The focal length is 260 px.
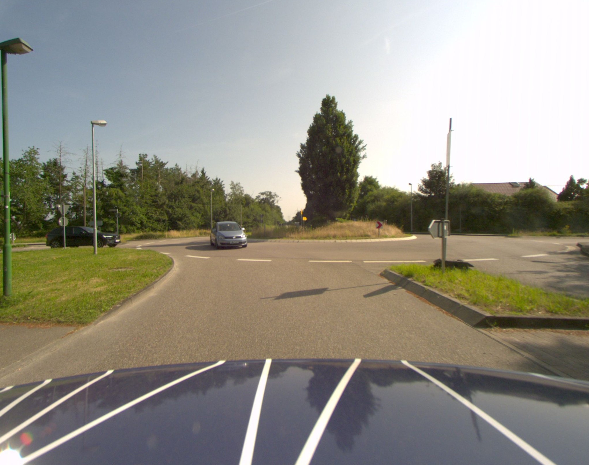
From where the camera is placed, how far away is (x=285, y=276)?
815cm

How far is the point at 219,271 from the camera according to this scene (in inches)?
351

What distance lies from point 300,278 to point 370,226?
1517 centimetres

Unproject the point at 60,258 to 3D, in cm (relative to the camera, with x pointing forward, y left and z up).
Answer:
(1167, 1134, -125)

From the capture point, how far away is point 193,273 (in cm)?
860

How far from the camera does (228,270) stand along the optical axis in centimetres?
893

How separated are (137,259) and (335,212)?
50.8 feet

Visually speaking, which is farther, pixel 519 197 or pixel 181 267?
pixel 519 197

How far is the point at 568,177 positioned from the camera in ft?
134

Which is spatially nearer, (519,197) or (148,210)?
(519,197)

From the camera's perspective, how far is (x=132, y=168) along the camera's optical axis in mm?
48632

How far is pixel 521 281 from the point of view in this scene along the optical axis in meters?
7.87

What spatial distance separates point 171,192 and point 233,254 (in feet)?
157

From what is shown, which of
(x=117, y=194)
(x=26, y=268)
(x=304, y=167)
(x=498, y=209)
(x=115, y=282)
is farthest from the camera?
(x=117, y=194)

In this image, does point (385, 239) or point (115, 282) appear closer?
point (115, 282)

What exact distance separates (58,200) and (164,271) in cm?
5375

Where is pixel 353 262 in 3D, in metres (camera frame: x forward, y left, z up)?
(10.55, -2.20, -1.16)

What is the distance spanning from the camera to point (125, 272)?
7.62 meters

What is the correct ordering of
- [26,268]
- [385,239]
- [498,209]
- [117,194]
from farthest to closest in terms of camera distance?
[117,194]
[498,209]
[385,239]
[26,268]

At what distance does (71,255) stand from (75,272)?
6506 millimetres

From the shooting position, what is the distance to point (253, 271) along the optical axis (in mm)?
8892

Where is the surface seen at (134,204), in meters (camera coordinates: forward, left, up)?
(40.57, 26.24, 4.58)

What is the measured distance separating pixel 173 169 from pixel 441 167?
58998 millimetres
